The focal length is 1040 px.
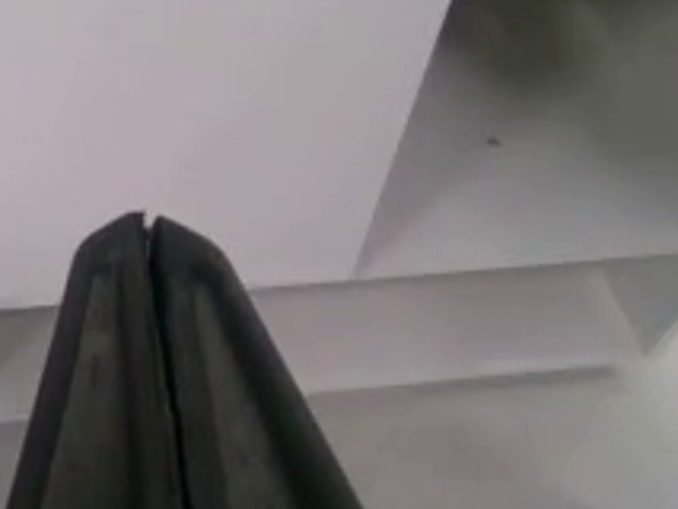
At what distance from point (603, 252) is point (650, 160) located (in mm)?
90

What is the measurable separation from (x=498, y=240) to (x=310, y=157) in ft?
0.615

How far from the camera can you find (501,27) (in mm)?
828

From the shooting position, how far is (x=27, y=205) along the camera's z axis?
0.533 m

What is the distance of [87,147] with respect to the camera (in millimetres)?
515

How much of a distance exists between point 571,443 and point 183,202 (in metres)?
0.392

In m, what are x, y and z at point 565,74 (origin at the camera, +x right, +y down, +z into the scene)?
(0.153, -0.128, 0.811)

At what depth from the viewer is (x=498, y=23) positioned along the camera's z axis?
2.725ft

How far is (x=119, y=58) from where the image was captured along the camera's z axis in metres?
0.480

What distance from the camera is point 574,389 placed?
84.9 cm

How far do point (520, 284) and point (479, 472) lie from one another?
0.502 feet

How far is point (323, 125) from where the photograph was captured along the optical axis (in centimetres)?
55.6

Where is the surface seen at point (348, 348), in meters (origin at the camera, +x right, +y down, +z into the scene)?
(0.003, 0.070, 0.785)

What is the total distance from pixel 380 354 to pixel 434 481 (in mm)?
98

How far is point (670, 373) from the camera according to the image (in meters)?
0.879

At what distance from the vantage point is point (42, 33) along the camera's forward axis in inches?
17.92

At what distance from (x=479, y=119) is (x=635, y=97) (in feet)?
0.385

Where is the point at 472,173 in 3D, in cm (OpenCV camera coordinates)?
(8.3, -5.3, 73.9)
